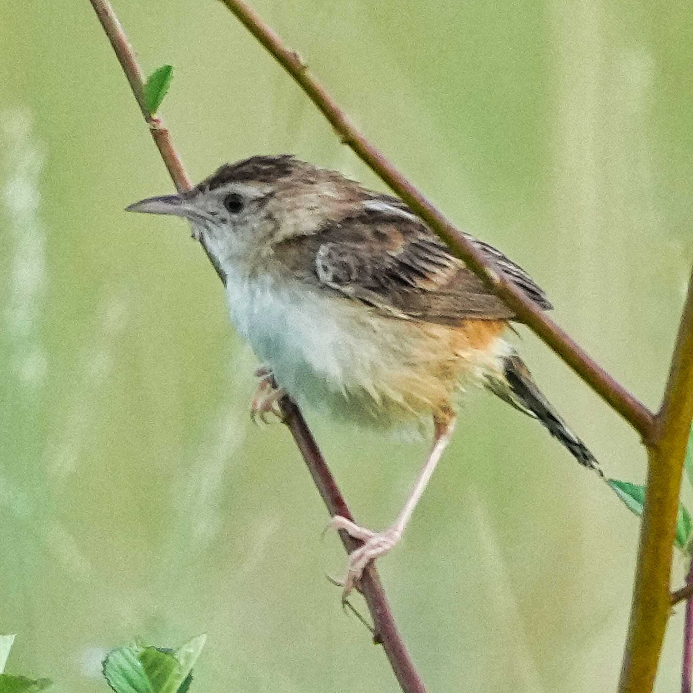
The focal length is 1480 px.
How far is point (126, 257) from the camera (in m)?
0.324
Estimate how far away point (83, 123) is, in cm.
32.4
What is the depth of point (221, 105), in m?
0.326
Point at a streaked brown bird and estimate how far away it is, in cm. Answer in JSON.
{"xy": [359, 310], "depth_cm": 27.1}
